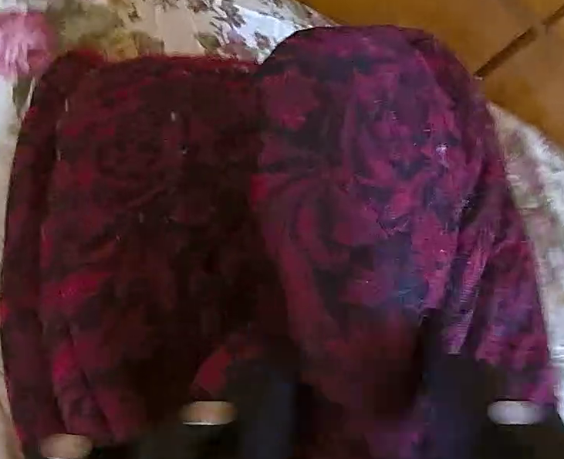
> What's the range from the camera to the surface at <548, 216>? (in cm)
The depth is 59.0 cm.
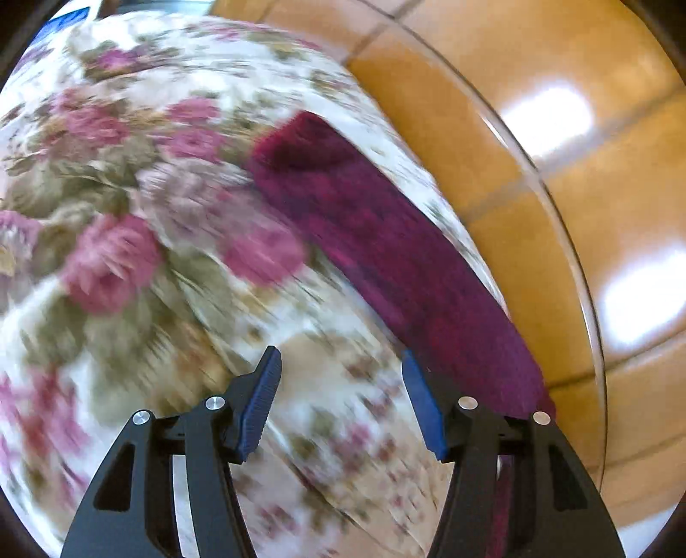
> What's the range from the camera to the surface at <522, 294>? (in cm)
The depth is 42.0 cm.
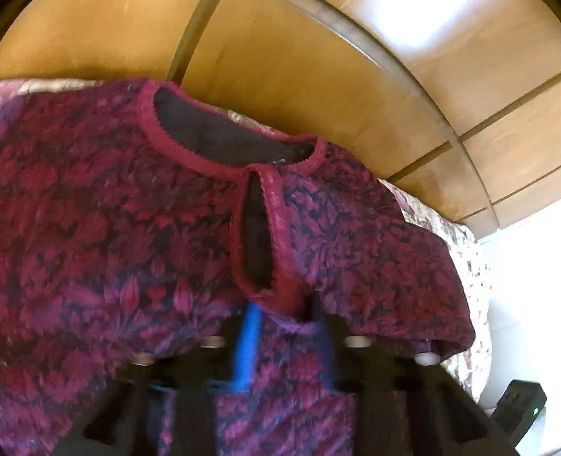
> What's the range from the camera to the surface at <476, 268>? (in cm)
The depth is 54.9 cm.
